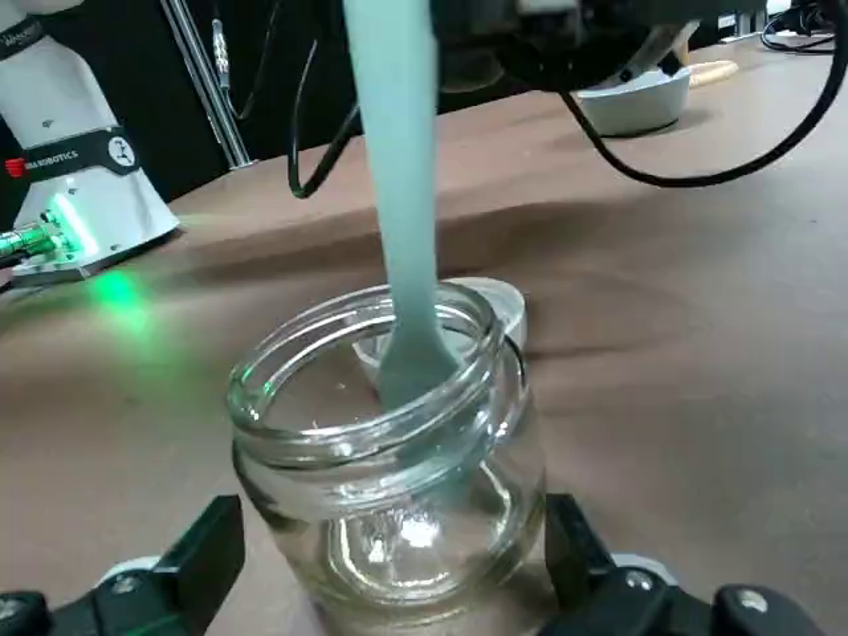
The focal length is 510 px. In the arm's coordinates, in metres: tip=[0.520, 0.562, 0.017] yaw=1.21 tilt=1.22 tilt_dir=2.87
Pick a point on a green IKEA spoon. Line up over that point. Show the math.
Green IKEA spoon: at (400, 199)
Going straight down, the gripper lands at: (413, 541)
Error right in the picture ≈ 0.024 m (measured in the arm's xy plane; from this camera angle, the point appears left of the landing spot)
Error up in the picture ≈ 0.015 m
Picture right, in the arm's axes = (cos(yaw), sin(yaw)) = (cos(1.21), sin(1.21)) = (0.353, 0.936)
Picture up, in the arm's axes = (-sin(yaw), cos(yaw)) = (-0.936, 0.353)
Move = error right × picture right + error up × picture up = 0.024 × (0.353, 0.936) + 0.015 × (-0.936, 0.353) = (-0.006, 0.028) m
Goal = tip + move = (0.520, 0.562) + (-0.006, 0.028) = (0.514, 0.590) m
Length of the move = √((-0.006)² + 0.028²) = 0.029 m
Lined up before the move (within 0.02 m)? 0.029 ≥ 0.02, so no
